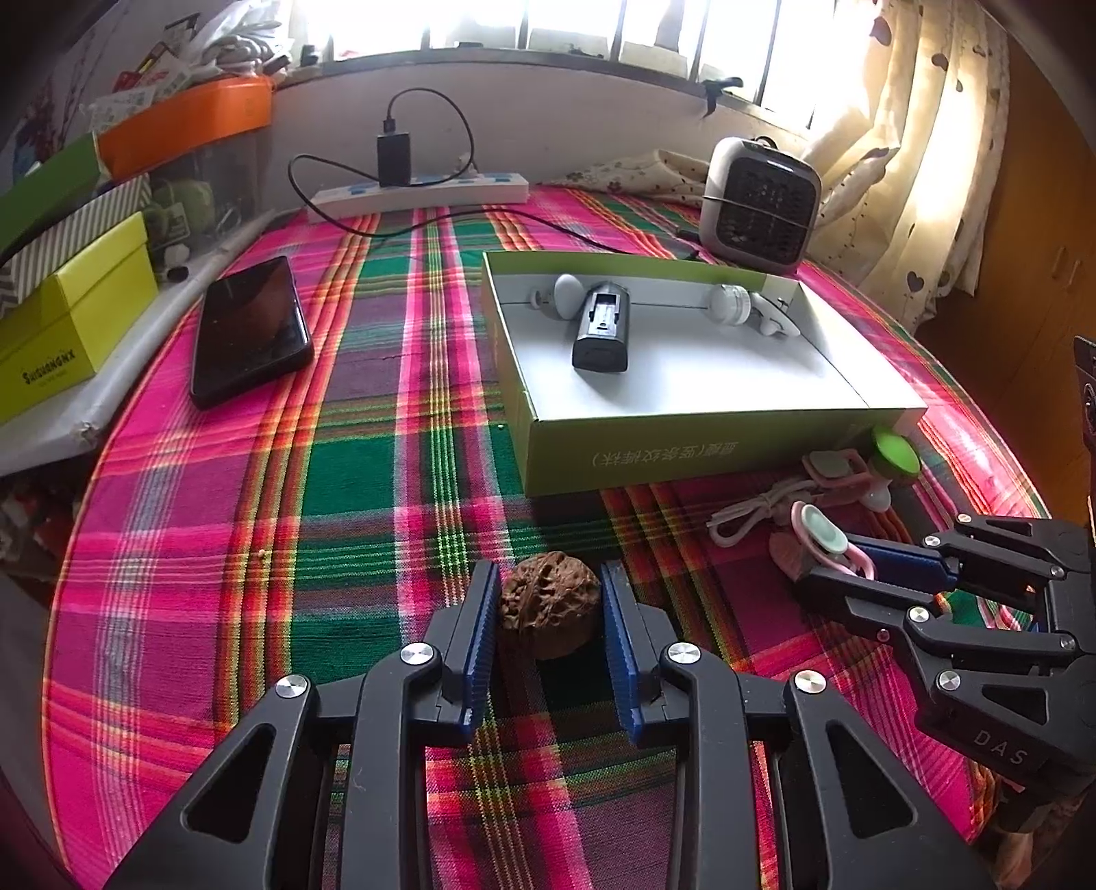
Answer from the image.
Question: Would tapping the phone at 251,329 from the right move it closer to the middle of the image?
Answer: No

Question: Rotate the picture 270 degrees clockwise. Does the phone at 251,329 end up below or above the brown walnut at 550,604?
Answer: Below

Question: If you ran a tape measure from the lens to each object, which of the brown walnut at 550,604 or the phone at 251,329 would give the smaller reading?
Answer: The brown walnut

Question: If the camera were focused on the brown walnut at 550,604, would switching to the phone at 251,329 mean focusing nearer?
Answer: No

